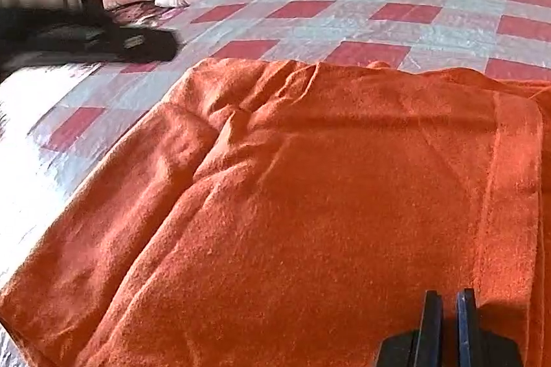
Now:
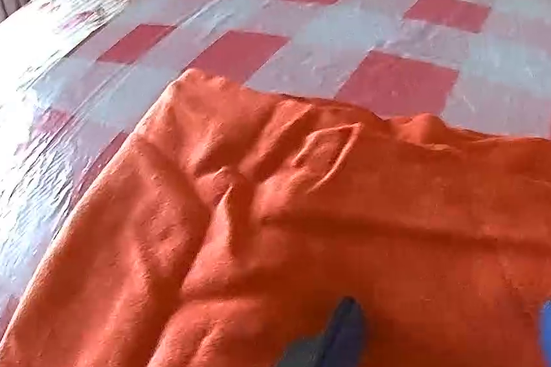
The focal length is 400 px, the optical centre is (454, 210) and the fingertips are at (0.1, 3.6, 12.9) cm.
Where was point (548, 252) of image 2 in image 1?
[460, 124]
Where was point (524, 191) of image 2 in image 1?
[441, 89]
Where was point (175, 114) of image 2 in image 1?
[193, 83]
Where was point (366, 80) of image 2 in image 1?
[337, 59]
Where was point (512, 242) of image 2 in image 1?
[430, 118]
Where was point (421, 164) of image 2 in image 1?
[362, 77]
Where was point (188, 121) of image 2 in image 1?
[203, 86]
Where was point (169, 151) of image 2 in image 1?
[188, 105]
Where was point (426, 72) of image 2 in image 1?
[384, 49]
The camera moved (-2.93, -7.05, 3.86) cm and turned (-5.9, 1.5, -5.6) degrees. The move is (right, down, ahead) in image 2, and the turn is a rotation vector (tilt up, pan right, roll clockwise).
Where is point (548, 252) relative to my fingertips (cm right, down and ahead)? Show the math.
Match in image 1: (460, 124)
Lens distortion: small
With the camera's turn undone = (460, 124) rotated by (5.9, -1.5, 5.6) degrees = (460, 80)
Disparity in y = 80 - 252 = -172 px
Pixels from centre = 80 - 210 = -130 px
Depth = (focal length * move down - pixels from centre * move ahead) / disparity = (400 * (-7.05) - (-130) * 3.86) / (-172) = (-2820 - (-501.8)) / (-172) = -2318.2 / (-172) = 13.5 cm
Right of the camera = (x - centre x) * depth / focal length = (548 - 454) * 13.5 / 400 = 3.2 cm
Down from the camera = (y - centre y) * depth / focal length = (252 - 210) * 13.5 / 400 = 1.4 cm
From the fingertips = (right, down, depth) - fingertips = (3.2, 1.4, 13.5) - (0.1, 3.6, 12.9) = (3.1, -2.2, 0.6) cm
Is that point where the fingertips would close? no
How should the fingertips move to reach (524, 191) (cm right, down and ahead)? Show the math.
Match in image 1: (441, 89)
Lens distortion: small
With the camera's turn undone = (441, 89) rotated by (5.9, -1.5, 5.6) degrees = (444, 41)
Disparity in y = 41 - 191 = -150 px
Pixels from centre = 41 - 210 = -169 px
Depth = (focal length * move down - pixels from centre * move ahead) / disparity = (400 * (-7.05) - (-169) * 3.86) / (-150) = (-2820 - (-652.34)) / (-150) = -2167.66 / (-150) = 14.5 cm
Right of the camera = (x - centre x) * depth / focal length = (524 - 454) * 14.5 / 400 = 2.5 cm
Down from the camera = (y - centre y) * depth / focal length = (191 - 210) * 14.5 / 400 = -0.7 cm
From the fingertips = (right, down, depth) - fingertips = (2.5, -0.7, 14.5) - (0.1, 3.6, 12.9) = (2.4, -4.3, 1.6) cm
Is that point where the fingertips would close? no
